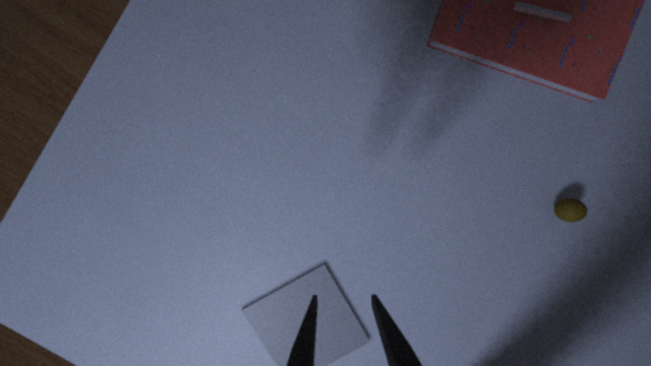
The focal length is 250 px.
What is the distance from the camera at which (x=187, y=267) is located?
28.1 cm

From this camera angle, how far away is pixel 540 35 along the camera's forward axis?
25.1 centimetres

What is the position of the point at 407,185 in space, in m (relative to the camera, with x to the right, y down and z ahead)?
(0.091, 0.003, 0.277)

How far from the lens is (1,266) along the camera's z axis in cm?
27.5

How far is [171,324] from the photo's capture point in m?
0.287

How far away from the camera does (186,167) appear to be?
0.269 metres

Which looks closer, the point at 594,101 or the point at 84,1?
the point at 594,101

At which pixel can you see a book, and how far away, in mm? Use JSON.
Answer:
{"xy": [541, 41], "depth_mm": 252}

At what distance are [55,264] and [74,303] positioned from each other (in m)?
0.048

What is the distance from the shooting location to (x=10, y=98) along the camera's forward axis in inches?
38.90

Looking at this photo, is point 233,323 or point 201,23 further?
point 233,323

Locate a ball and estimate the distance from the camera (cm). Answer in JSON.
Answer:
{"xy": [570, 209], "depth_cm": 26.1}

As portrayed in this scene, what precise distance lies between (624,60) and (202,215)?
1.590ft

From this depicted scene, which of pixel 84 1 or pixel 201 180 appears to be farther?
pixel 84 1

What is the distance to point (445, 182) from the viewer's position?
10.93 inches

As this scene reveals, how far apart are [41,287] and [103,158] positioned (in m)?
0.164

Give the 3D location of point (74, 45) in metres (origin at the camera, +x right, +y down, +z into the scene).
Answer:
(-0.975, -0.536, 0.974)

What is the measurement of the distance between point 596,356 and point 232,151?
49.5 centimetres

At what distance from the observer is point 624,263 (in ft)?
0.960

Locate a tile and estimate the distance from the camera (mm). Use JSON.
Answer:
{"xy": [288, 313], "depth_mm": 285}
